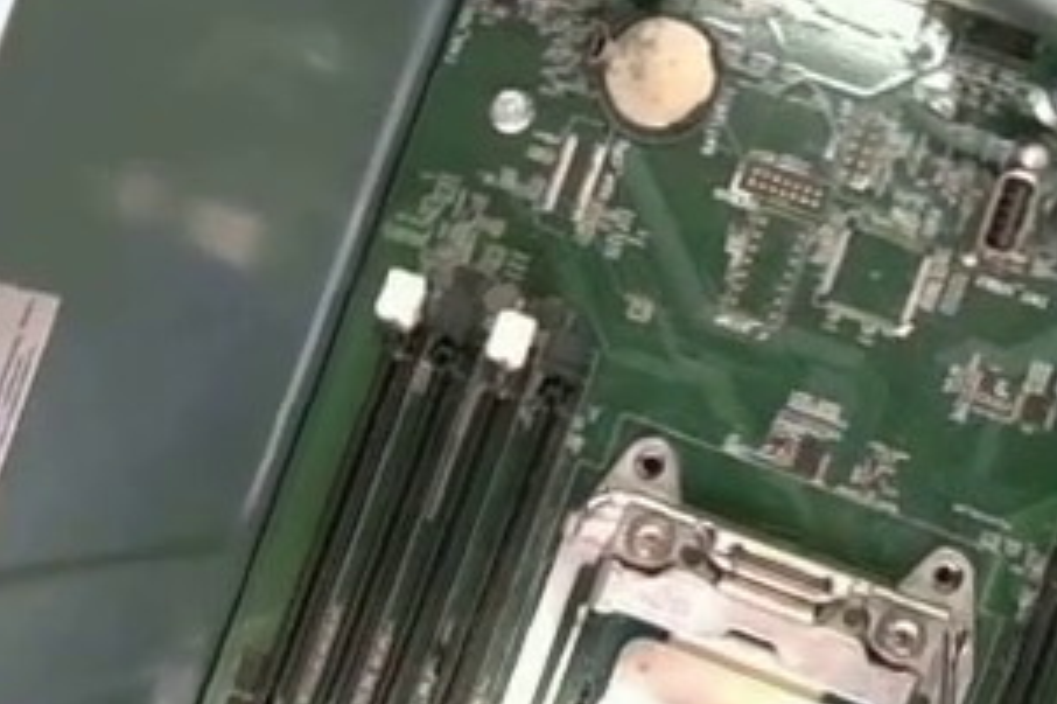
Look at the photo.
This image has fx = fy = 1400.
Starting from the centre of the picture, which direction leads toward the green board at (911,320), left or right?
right
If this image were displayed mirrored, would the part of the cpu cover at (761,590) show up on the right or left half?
left
